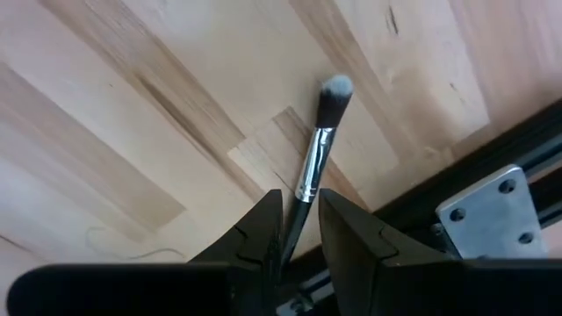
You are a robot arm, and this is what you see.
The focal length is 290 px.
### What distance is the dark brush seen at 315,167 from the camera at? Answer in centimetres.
15.8

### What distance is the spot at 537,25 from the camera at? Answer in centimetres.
14.1

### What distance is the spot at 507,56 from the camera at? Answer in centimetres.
14.7

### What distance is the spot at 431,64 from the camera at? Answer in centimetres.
14.5

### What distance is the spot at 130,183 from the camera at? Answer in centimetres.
15.9

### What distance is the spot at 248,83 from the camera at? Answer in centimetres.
13.9

